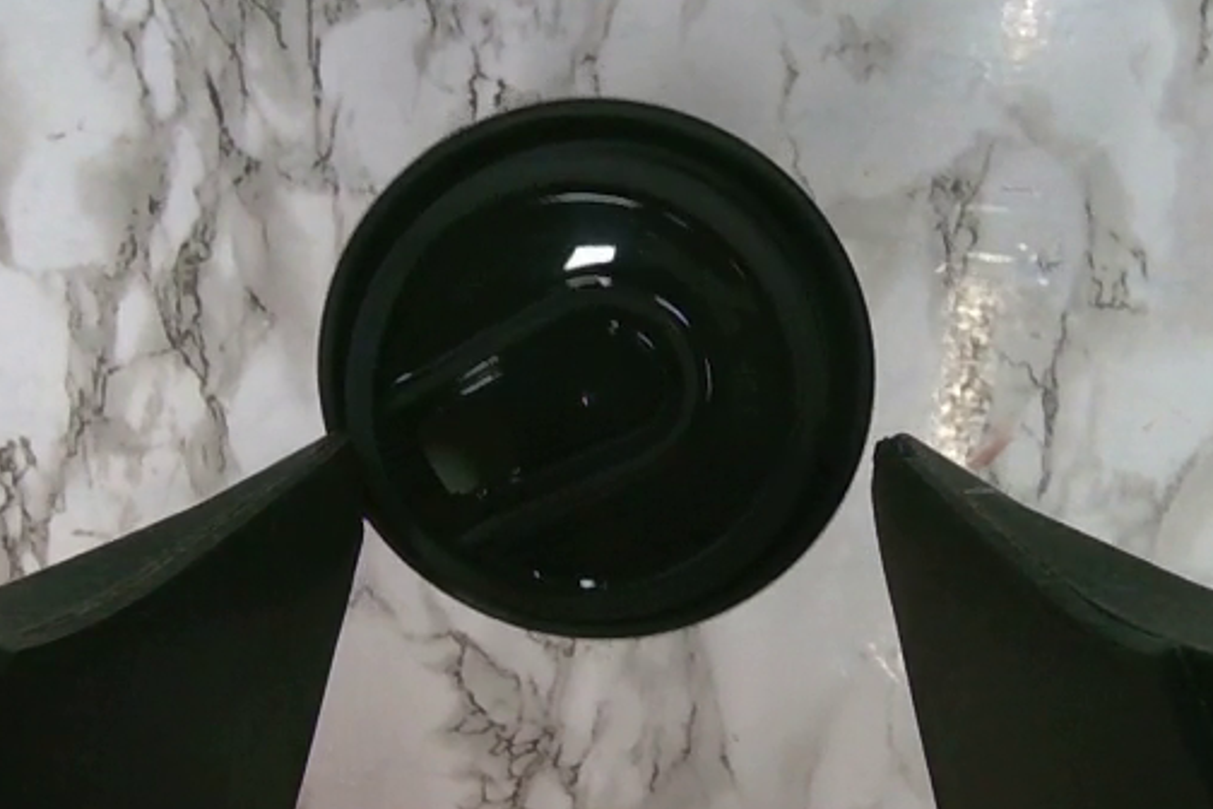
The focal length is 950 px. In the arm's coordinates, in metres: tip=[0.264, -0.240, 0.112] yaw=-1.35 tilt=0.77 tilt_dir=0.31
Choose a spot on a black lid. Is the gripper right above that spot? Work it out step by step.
Black lid: pixel (595, 335)
Spot straight below the gripper: (618, 460)
Gap right in the image ≈ -0.001 m
Gap up in the image ≈ 0.021 m
Image right, in the arm's axes = (cos(yaw), sin(yaw)) = (cos(-1.35), sin(-1.35)) = (0.219, -0.976)
Image up, in the arm's axes = (-sin(yaw), cos(yaw)) = (0.976, 0.219)
Move = gap right · image right + gap up · image up = -0.001 · (0.219, -0.976) + 0.021 · (0.976, 0.219) = (0.020, 0.006) m
Goal = tip + move = (0.264, -0.240) + (0.020, 0.006) = (0.284, -0.234) m
Distance to move = √(0.020² + 0.006²) = 0.021 m
Lined up (within 0.02 m)? 0.021 ≥ 0.02, so no
